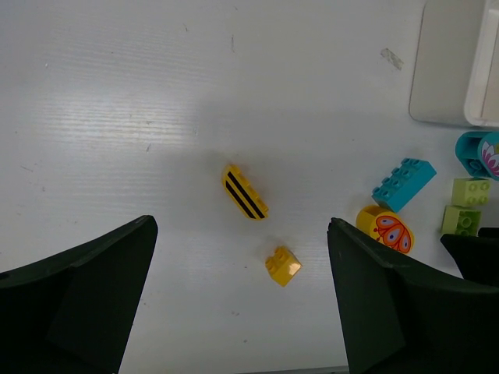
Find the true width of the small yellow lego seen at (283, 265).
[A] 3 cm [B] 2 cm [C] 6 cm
A
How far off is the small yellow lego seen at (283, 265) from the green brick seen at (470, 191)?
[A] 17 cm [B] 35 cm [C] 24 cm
C
